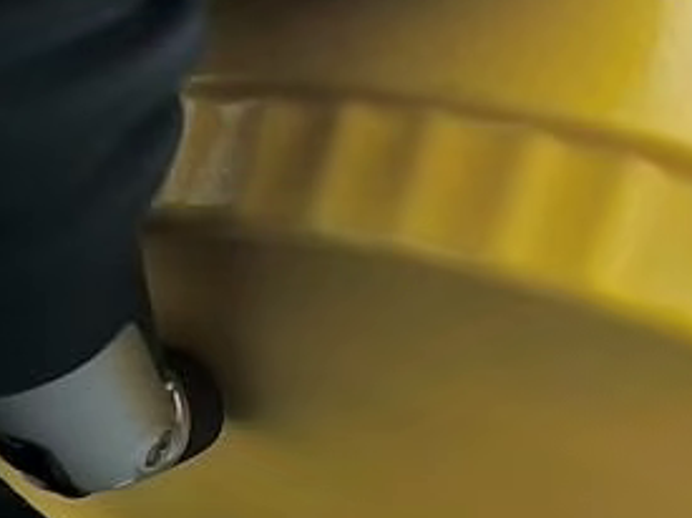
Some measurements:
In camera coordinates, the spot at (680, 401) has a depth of 0.087m.
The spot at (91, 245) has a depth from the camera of 0.072m.
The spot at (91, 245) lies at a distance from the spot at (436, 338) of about 0.043m.
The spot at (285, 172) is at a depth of 0.081m.
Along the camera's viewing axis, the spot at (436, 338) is 0.097m out.
